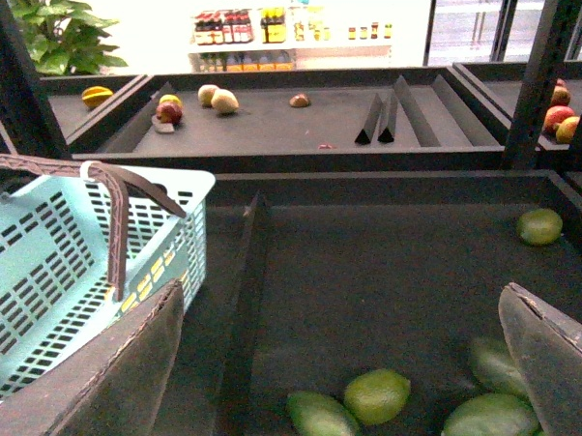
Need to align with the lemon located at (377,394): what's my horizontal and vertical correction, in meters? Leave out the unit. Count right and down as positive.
(0.070, 0.340)
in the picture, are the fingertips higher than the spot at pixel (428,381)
yes
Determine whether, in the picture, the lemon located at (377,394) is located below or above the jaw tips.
below
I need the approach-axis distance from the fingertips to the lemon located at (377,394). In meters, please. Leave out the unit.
0.201
